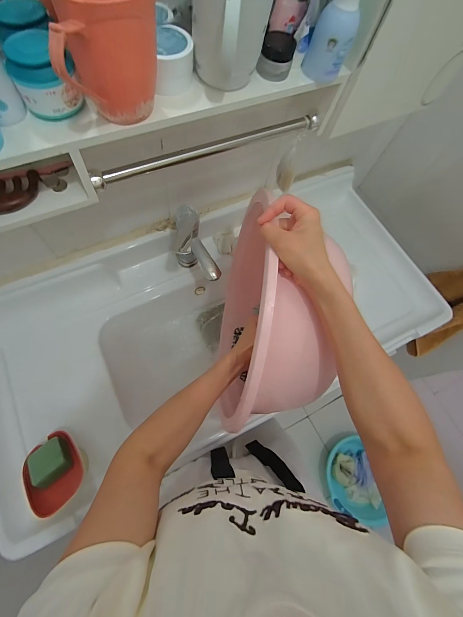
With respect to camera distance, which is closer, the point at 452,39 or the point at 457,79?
the point at 452,39

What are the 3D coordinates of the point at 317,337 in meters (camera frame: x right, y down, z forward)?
(0.108, 0.036, 0.381)

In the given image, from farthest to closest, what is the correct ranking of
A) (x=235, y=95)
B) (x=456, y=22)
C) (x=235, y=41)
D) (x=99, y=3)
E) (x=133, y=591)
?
(x=456, y=22)
(x=235, y=95)
(x=235, y=41)
(x=99, y=3)
(x=133, y=591)

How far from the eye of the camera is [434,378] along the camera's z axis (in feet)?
4.852

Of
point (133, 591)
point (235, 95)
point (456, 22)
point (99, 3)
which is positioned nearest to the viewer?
point (133, 591)

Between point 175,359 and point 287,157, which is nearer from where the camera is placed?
point 287,157

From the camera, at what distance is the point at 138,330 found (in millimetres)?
699

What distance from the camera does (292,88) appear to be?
0.383 meters

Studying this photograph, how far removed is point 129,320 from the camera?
26.75 inches

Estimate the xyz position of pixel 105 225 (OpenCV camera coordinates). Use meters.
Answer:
(-0.261, -0.172, 0.570)

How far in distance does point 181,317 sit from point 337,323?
505 mm

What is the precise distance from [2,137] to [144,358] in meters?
0.529

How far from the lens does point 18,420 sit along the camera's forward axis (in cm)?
54.6

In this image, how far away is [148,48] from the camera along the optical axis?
10.63 inches

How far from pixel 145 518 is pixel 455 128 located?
96.1 cm

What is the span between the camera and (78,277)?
24.58 inches

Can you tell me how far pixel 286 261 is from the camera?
33.2 centimetres

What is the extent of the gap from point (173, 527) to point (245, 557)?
6.5 centimetres

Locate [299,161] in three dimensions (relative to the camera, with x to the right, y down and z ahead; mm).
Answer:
(153, -342, 671)

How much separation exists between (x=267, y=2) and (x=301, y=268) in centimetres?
27.5

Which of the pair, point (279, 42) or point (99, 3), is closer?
point (99, 3)

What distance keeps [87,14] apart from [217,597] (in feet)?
1.435

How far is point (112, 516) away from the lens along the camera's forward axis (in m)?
0.260
